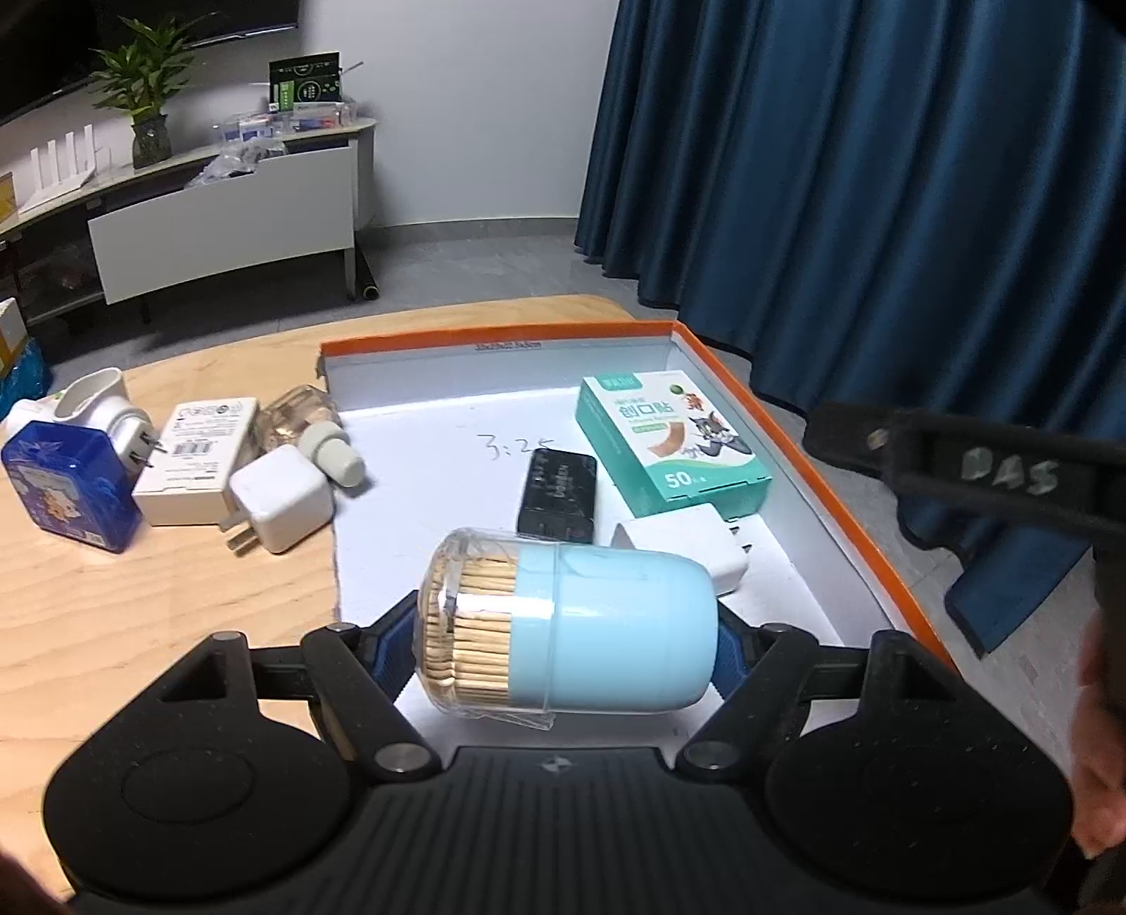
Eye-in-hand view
Looking at the image, the toothpick holder at 570,626 is positioned relative to the white labelled box at 197,457 in this vertical direction: down.
In this photo, the way the white labelled box at 197,457 must go, left or right, to reach the toothpick holder at 570,626 is right.
Against the toothpick holder at 570,626, in depth from the camera, the white charger cube at 281,500 is farther.
In the photo, the small black box at 559,493 appears, relative to the white charger cube at 281,500, more to the right.
